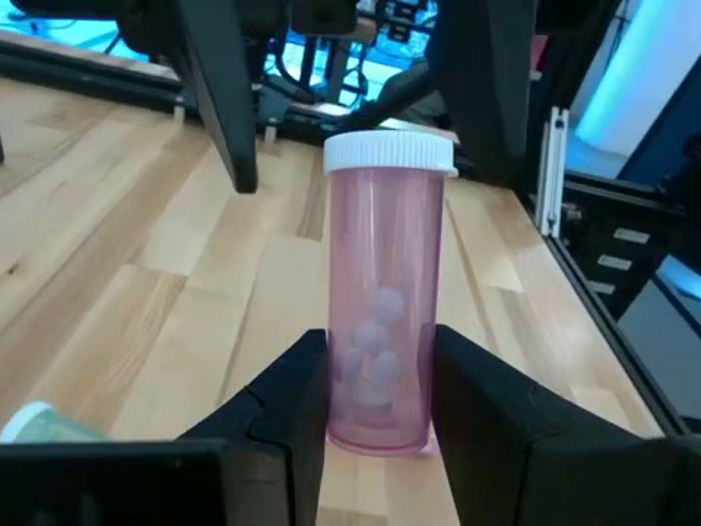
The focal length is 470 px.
camera range to point (406, 422): 9 cm
point (349, 205) z-depth: 9 cm
depth at point (359, 439): 9 cm
point (237, 279) depth value: 33 cm
viewer distance to point (362, 436): 9 cm
camera depth of point (549, 133): 54 cm
